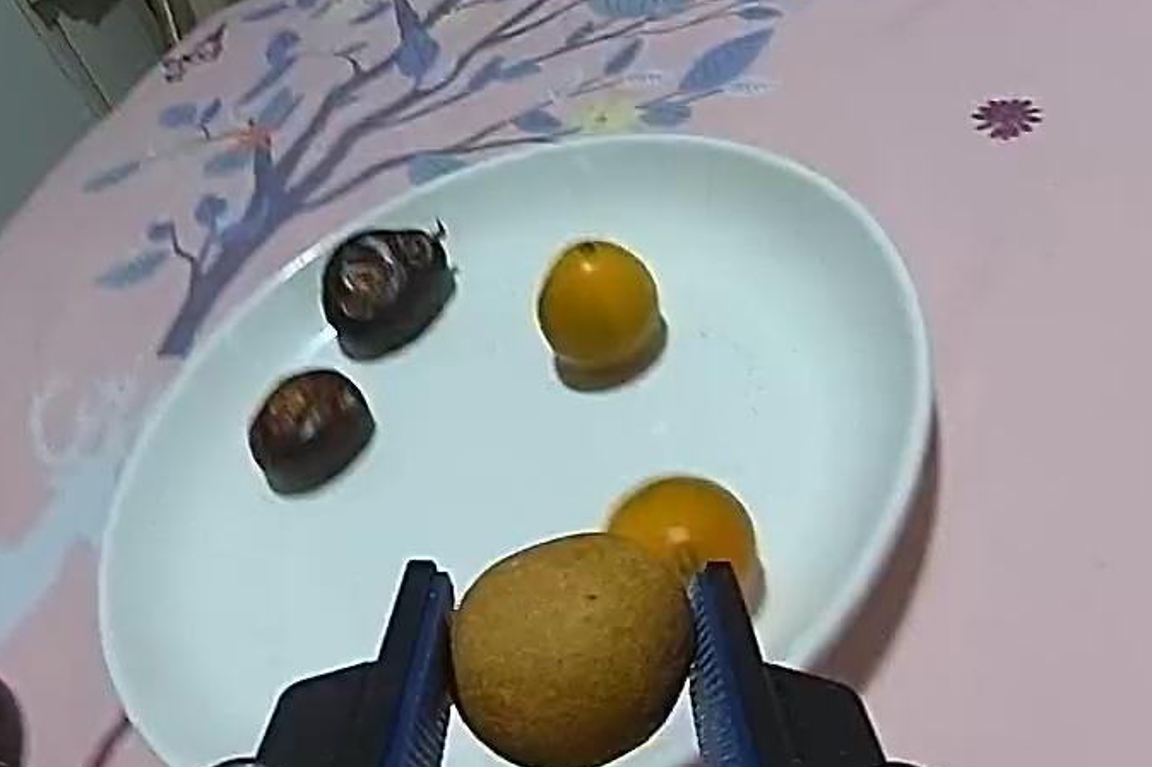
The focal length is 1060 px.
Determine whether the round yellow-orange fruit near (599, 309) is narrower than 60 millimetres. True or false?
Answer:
True.
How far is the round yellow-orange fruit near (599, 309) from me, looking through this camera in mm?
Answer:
312
